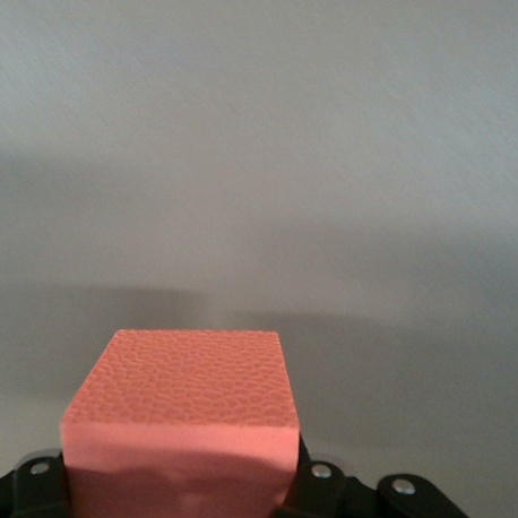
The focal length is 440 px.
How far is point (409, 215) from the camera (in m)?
0.23
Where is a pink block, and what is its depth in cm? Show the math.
Position in the image: (180, 430)
Edge pixels: (61, 436), (298, 436)
Span in the image = 298 - 61 = 237 px
True span ≈ 6.0 cm
Depth = focal length · true span / span in the image = 440 · 6.0 / 237 = 11.1 cm
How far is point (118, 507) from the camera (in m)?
0.12
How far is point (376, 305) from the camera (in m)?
0.24
